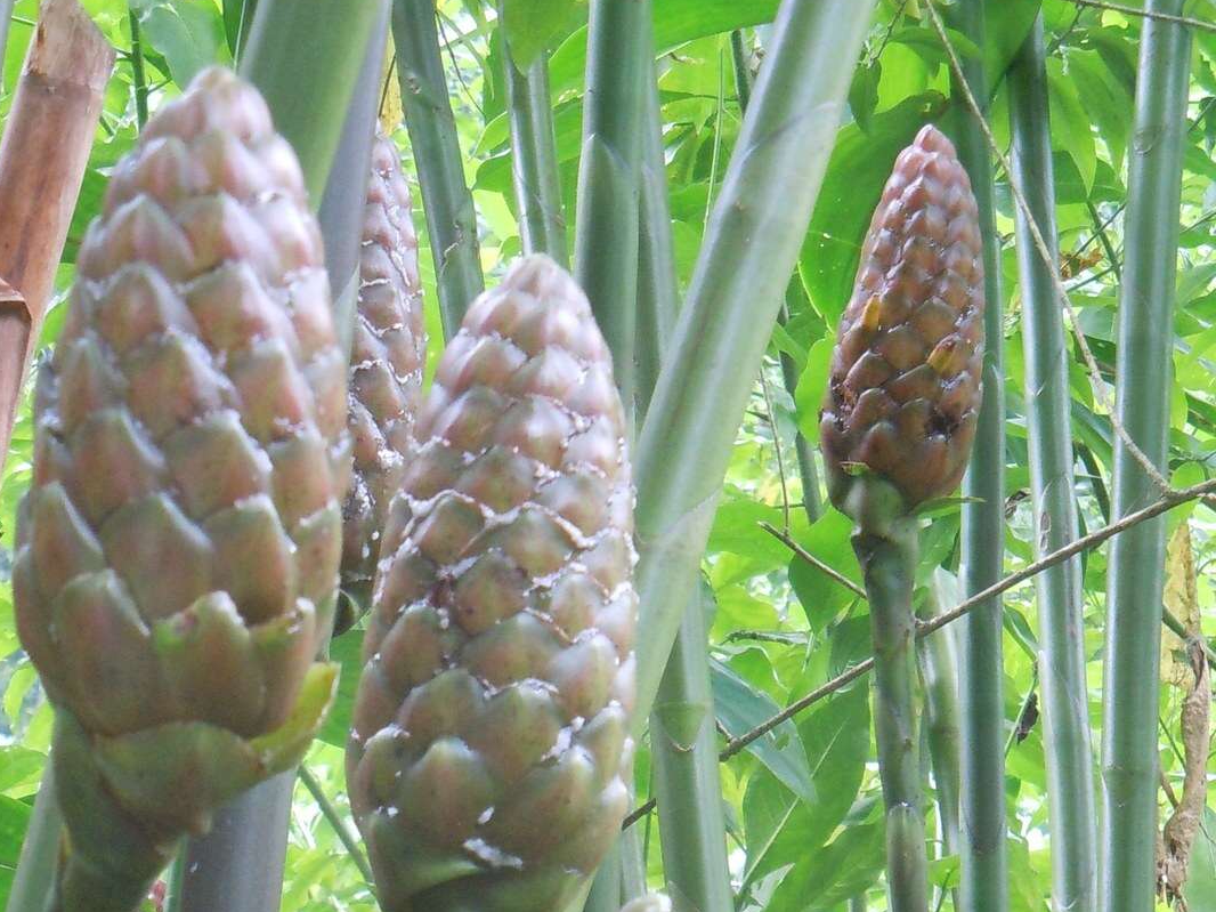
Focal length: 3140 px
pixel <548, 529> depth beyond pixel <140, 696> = 61 mm.
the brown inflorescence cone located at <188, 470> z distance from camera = 393 mm.
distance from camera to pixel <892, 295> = 806 mm.
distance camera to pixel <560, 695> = 455 mm.
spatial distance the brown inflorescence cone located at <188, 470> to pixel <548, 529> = 82 mm.
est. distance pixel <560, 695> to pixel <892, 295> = 386 mm.
